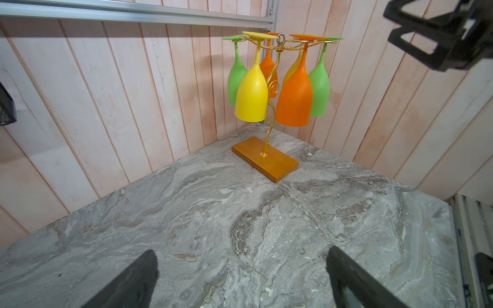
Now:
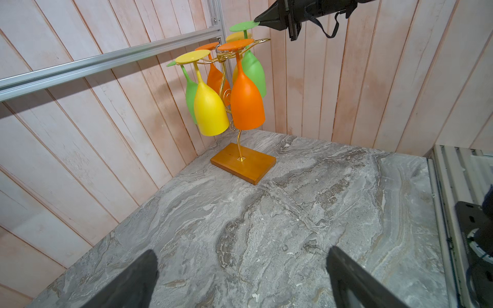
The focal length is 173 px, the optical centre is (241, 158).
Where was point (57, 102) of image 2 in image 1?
[108, 39]
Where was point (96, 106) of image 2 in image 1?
[142, 57]
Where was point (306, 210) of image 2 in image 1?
[325, 221]
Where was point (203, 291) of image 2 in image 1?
[214, 272]
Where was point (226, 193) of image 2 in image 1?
[245, 183]
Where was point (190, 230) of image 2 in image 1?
[204, 208]
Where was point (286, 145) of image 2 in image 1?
[309, 154]
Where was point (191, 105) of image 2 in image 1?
[235, 84]
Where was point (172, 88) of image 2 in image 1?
[214, 65]
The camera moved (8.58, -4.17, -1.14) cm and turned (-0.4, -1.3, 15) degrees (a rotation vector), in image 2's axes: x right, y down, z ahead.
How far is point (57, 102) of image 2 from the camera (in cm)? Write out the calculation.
Match in image 1: (108, 39)
Lens distortion: small, but non-square pixels can throw off triangulation
Estimated depth ≈ 39.2 cm
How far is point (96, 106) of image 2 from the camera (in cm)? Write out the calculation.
Match in image 1: (142, 57)
Lens distortion: small, but non-square pixels can throw off triangulation
Estimated depth ≈ 45.0 cm
